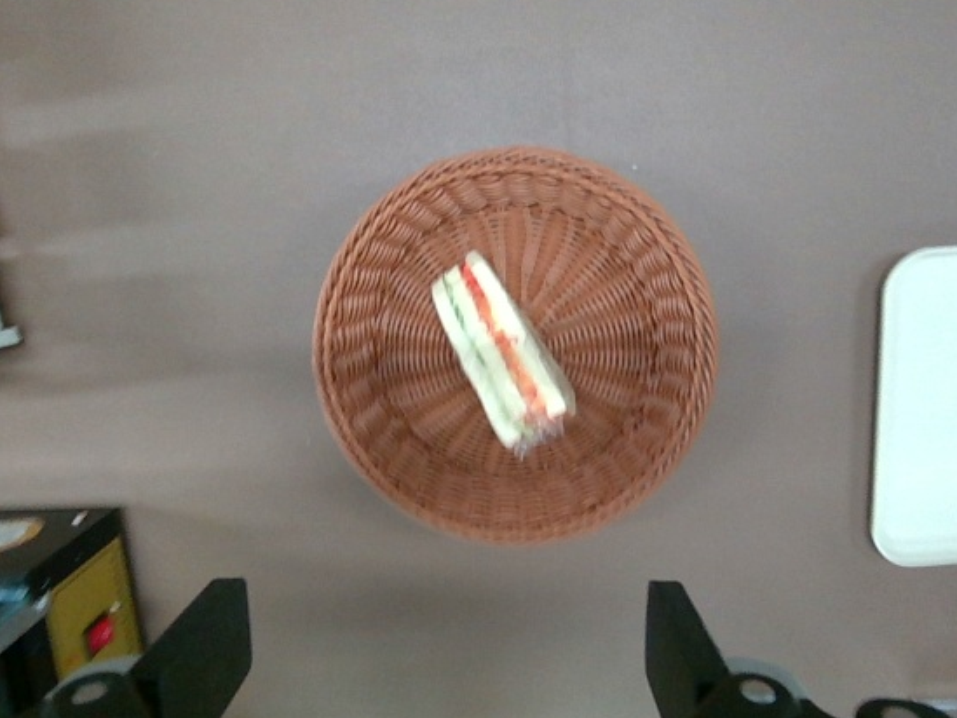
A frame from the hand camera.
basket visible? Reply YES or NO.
YES
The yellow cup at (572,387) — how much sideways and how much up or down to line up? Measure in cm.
not in view
